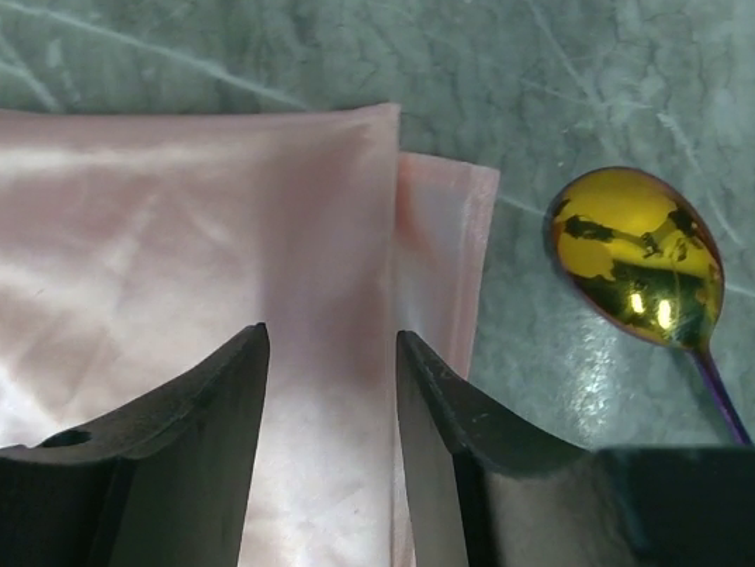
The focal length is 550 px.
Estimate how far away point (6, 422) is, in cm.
19.8
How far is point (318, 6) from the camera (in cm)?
17.0
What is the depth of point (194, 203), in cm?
17.4
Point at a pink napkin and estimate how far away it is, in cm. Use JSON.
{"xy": [87, 253], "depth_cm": 18.1}
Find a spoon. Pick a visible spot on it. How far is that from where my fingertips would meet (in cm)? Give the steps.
Where the fingertips would meet: at (330, 343), depth ~ 14.9 cm
Spoon: at (640, 253), depth ~ 15.2 cm
Ahead = object depth - fingertip depth = 15.2 - 14.9 = 0.3 cm
Right of the fingertips ~ 8.6 cm
Down from the fingertips ~ -2.4 cm
Distance = sqrt(ahead**2 + right**2 + down**2) = sqrt(0.3**2 + 8.6**2 + (-2.4)**2) = 8.9 cm
